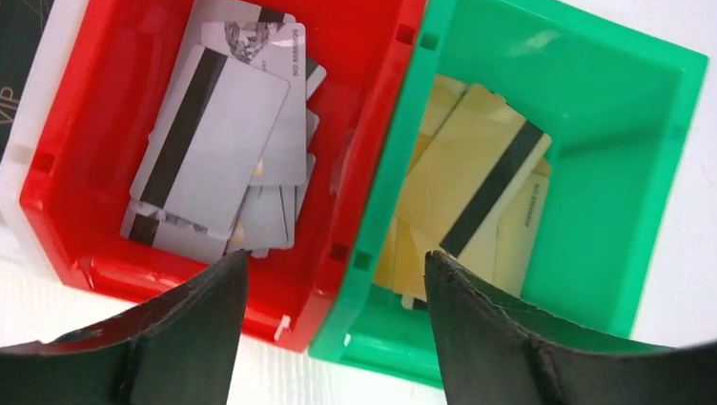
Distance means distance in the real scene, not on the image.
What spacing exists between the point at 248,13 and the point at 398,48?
9.9cm

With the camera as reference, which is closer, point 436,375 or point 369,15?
point 436,375

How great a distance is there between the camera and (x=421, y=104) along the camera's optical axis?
0.164 meters

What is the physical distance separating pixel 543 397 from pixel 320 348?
0.140 meters

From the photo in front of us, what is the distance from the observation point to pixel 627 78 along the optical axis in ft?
0.642

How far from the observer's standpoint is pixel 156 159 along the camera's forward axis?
0.205 meters

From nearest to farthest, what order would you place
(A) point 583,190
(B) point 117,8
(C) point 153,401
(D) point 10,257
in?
(C) point 153,401 < (B) point 117,8 < (D) point 10,257 < (A) point 583,190

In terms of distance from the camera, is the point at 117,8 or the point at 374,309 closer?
the point at 117,8

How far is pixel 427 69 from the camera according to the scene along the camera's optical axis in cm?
16.4

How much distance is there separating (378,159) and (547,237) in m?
0.123

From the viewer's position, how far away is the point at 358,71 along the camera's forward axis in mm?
234

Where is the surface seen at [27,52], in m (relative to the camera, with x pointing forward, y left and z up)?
(0.202, 0.168, 0.076)

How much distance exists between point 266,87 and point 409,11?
85 millimetres

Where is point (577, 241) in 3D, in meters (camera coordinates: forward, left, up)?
(0.208, -0.108, -0.019)

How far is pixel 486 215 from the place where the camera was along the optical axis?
22.8cm

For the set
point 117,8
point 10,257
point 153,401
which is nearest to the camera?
point 153,401

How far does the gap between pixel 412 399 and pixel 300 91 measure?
18.5cm

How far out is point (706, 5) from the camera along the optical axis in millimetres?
275

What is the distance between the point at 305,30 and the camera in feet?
0.720

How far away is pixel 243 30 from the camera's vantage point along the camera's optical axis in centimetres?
21.5

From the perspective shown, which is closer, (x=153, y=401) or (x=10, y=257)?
(x=153, y=401)

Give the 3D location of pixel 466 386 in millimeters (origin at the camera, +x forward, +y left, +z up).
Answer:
(101, -26, -45)

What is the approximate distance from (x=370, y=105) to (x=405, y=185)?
0.225 feet
